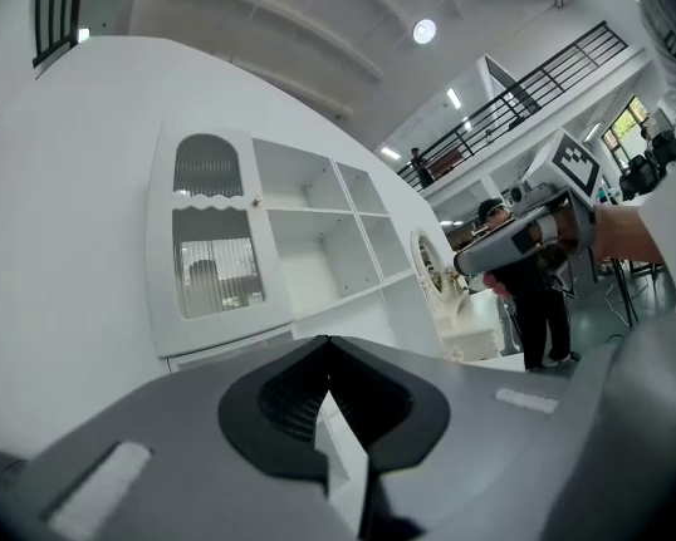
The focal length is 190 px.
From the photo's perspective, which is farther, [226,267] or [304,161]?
[304,161]

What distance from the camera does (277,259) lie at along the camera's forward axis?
1.496 feet

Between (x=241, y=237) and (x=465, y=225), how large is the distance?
25.894 ft

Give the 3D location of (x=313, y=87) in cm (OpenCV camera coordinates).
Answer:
(-48.3, -403.9, 304.2)

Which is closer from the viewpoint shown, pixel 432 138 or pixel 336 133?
pixel 336 133

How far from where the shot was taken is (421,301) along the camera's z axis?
91.5 cm

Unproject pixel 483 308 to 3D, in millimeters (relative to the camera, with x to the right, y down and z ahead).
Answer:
(1146, 321, 1319)

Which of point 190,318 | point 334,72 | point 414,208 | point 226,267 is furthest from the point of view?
point 334,72

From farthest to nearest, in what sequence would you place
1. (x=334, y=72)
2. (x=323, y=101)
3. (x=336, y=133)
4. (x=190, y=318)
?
(x=323, y=101) > (x=334, y=72) > (x=336, y=133) > (x=190, y=318)

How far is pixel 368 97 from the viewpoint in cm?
348.2

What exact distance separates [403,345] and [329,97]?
198.70 inches

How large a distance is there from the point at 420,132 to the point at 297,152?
561.2 centimetres

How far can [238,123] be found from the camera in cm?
76.4

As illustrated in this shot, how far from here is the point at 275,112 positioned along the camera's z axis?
1.011m

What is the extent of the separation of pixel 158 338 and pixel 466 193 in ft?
16.324

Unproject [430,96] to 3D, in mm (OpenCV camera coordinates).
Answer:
(2343, -4133, 3240)

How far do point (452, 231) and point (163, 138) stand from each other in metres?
8.117

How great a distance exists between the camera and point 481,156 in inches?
109.11

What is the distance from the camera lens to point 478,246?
0.516ft

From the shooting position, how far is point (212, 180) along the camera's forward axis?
1.306 ft

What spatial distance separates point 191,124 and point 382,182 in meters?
1.563

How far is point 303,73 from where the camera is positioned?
105.63 inches

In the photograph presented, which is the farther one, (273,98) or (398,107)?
(398,107)
